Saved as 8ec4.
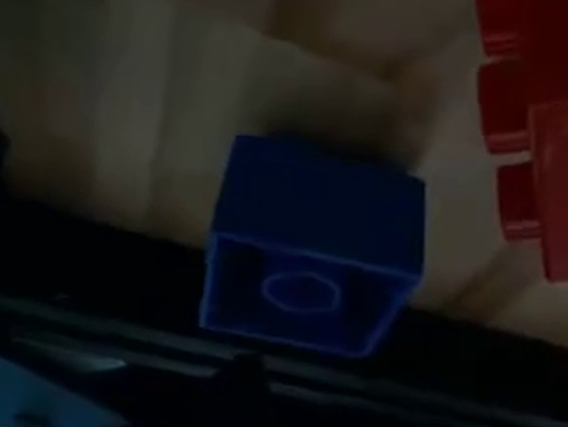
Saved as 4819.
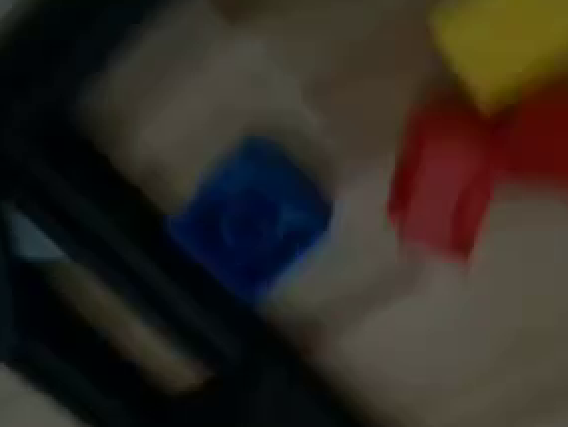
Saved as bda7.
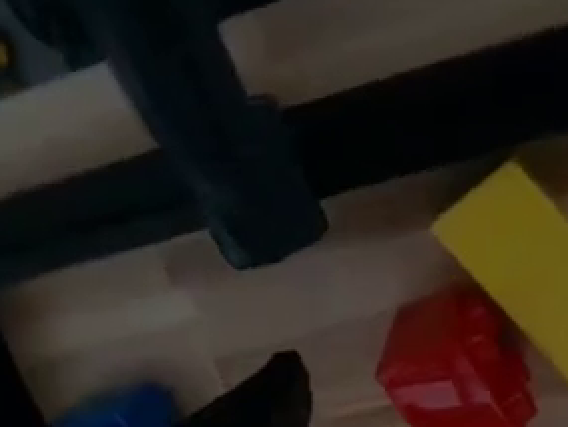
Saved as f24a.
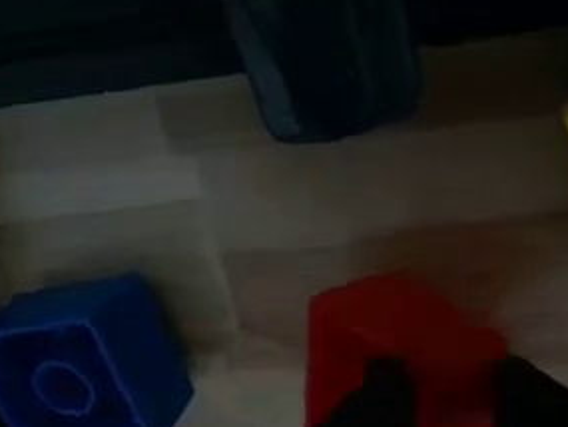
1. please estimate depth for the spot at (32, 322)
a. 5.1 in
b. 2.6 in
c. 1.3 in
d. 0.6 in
a
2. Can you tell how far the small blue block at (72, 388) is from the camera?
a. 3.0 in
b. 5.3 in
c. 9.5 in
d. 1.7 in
b
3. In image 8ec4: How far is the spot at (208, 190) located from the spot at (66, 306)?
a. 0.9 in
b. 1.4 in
b
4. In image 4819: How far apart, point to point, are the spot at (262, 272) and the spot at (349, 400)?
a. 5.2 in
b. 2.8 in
b
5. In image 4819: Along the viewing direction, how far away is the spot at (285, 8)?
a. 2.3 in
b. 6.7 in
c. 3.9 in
b
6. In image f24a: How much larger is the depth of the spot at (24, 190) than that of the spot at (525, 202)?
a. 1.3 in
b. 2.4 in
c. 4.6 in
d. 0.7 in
a
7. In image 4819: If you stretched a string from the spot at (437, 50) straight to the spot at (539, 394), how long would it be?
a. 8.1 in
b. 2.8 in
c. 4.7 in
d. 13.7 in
c
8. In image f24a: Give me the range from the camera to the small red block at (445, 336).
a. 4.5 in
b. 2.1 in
a
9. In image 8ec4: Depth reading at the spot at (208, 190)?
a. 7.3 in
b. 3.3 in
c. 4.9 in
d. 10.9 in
c
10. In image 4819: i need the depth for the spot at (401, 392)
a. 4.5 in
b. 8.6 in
b
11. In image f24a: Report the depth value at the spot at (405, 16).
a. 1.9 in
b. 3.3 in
b
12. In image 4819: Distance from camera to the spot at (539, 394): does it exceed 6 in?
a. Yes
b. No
a
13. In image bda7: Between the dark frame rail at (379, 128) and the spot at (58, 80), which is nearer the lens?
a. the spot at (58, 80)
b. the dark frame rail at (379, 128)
b
